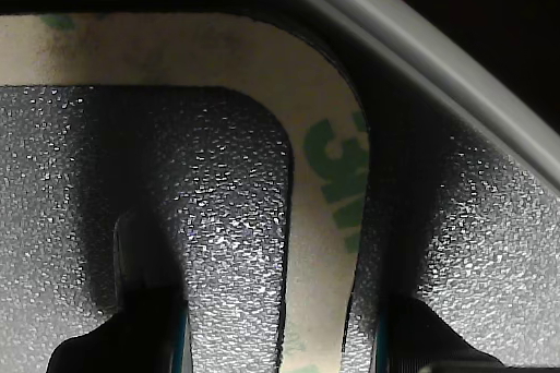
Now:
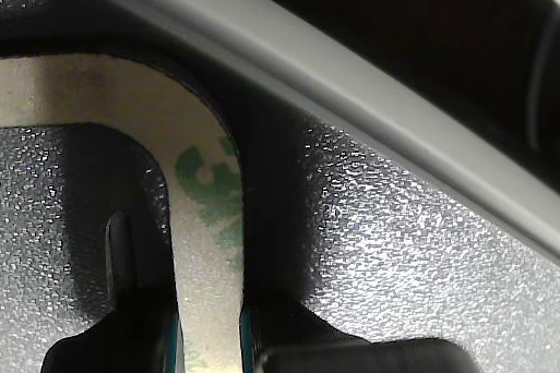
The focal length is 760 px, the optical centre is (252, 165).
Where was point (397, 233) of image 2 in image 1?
[515, 236]
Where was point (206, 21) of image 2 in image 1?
[363, 9]
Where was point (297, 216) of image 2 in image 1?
[427, 212]
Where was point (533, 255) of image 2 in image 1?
out of view
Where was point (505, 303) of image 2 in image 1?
out of view
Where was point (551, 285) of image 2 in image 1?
out of view
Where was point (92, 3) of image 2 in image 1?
out of view
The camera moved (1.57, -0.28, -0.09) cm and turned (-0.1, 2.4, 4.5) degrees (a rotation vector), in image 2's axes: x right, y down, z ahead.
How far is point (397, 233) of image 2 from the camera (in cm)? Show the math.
Same point in image 1: (515, 236)
Lens distortion: too large to triangulate
Estimated depth: about 12.0 cm
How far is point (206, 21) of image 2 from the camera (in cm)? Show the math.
Same point in image 1: (363, 9)
Lens distortion: small
With the camera's turn undone = (363, 9) rotated by (0.1, -2.4, -4.5) degrees = (318, 1)
Shift in x = 318 - 206 = 112 px
Pixels from centre = 318 - 252 = 66 px
Depth = (focal length * move right - pixels from centre * move ahead) / shift = (760 * 1.57 - 66 * (-0.09)) / 112 = (1193.2 - (-5.94)) / 112 = 1199.14 / 112 = 10.7 cm
